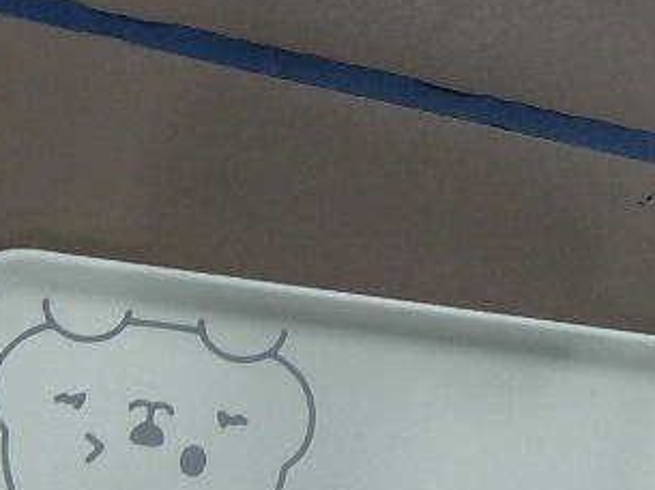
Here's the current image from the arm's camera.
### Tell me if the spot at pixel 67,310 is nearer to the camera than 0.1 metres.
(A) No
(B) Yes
(A)

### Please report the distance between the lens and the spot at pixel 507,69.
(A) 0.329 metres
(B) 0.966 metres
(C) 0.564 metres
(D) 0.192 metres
(A)

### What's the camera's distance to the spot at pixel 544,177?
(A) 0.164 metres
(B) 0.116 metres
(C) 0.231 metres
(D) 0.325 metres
(D)

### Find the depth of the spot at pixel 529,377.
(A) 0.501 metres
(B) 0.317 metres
(B)

